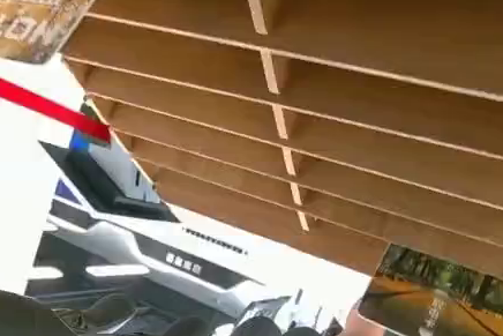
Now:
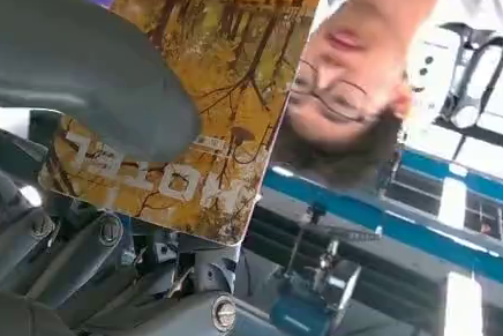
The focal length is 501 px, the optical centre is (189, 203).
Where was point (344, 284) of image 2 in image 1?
out of view
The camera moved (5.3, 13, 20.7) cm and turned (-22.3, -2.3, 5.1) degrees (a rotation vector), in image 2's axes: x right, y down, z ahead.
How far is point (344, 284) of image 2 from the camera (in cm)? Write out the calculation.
Match in image 1: out of view, so can't triangulate
Estimated depth: about 205.0 cm
